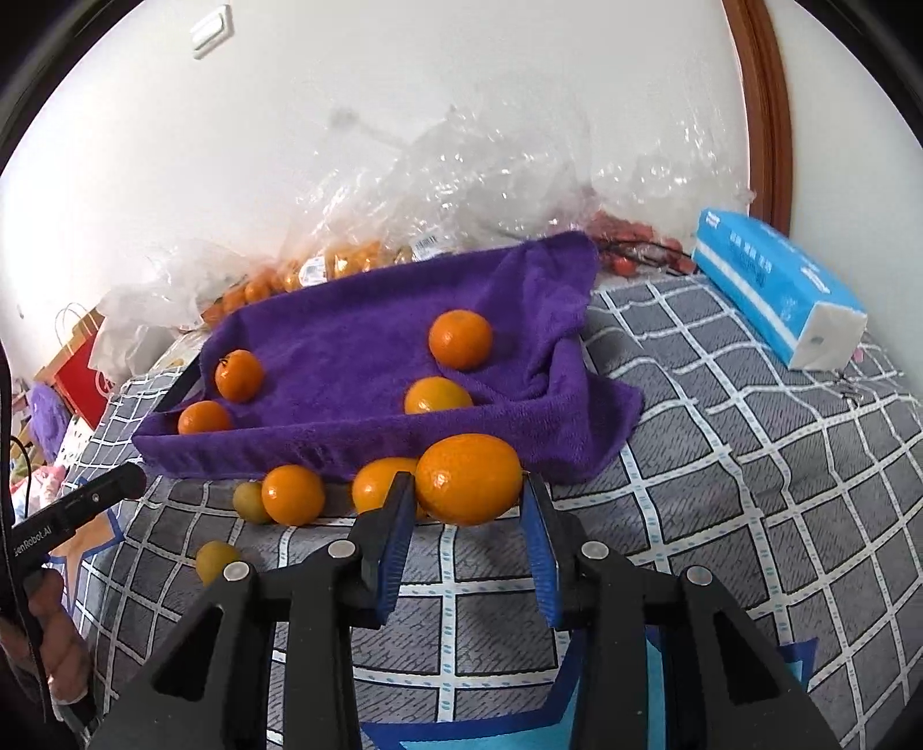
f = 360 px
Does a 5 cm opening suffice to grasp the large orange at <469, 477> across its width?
Yes

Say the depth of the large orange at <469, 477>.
Roughly 10.7 cm

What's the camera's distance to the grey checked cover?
Roughly 12.4 cm

